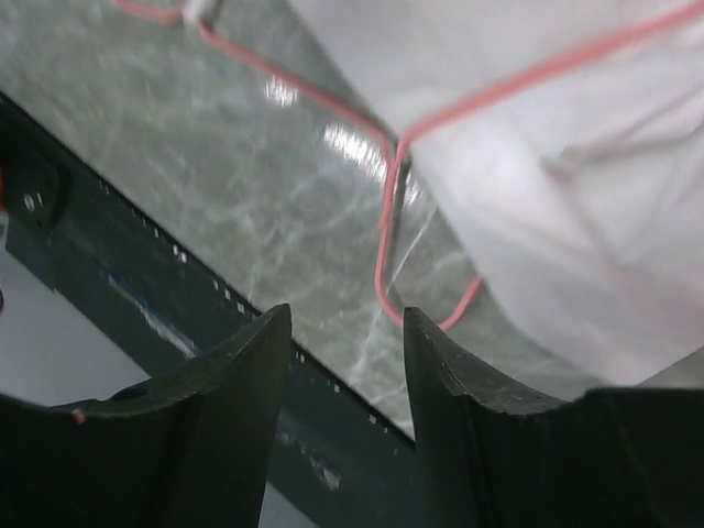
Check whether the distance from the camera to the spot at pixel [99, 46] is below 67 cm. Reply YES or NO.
YES.
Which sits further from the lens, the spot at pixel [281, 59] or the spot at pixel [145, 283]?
The spot at pixel [145, 283].
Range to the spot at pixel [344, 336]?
27.8 cm.
